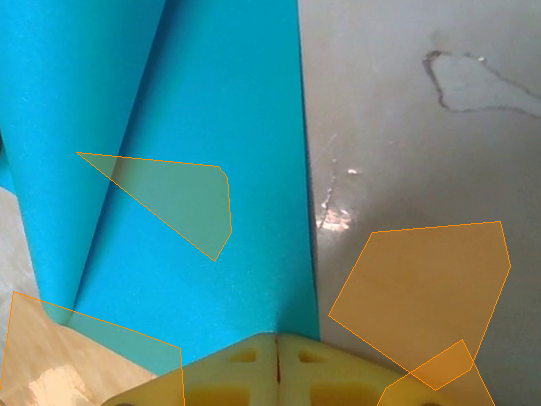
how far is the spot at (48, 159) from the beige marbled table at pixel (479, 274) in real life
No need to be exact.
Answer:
8 centimeters
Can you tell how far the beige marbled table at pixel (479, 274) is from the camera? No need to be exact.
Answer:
6 centimeters
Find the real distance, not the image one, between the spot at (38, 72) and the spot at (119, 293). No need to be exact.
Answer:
7 centimeters
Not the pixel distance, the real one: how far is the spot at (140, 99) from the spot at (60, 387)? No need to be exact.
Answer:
17 centimeters
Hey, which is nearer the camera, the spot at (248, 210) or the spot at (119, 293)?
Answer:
The spot at (248, 210)
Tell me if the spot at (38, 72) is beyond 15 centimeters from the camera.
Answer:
No
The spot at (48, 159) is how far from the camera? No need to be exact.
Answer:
9 centimeters
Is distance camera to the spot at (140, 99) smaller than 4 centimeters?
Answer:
No
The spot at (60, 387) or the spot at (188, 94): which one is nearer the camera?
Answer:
The spot at (188, 94)
